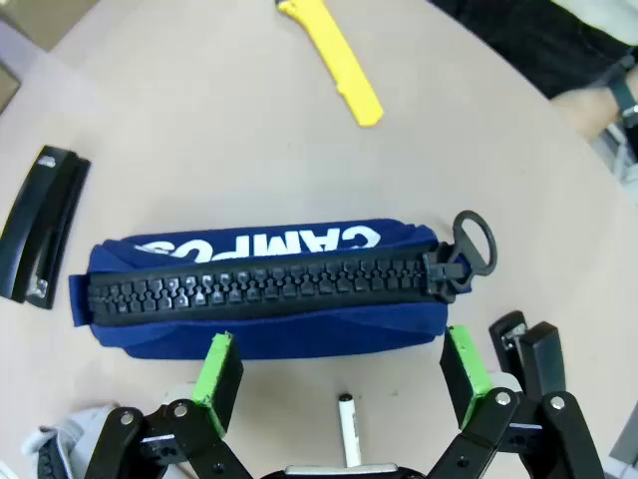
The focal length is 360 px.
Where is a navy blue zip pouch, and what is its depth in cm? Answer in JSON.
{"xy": [371, 284], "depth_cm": 18.7}
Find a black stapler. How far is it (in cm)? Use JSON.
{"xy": [38, 224], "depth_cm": 19.2}
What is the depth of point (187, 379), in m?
0.230
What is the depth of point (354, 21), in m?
0.272
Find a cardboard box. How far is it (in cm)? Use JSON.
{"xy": [45, 20], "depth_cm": 20.6}
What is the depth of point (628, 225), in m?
0.286
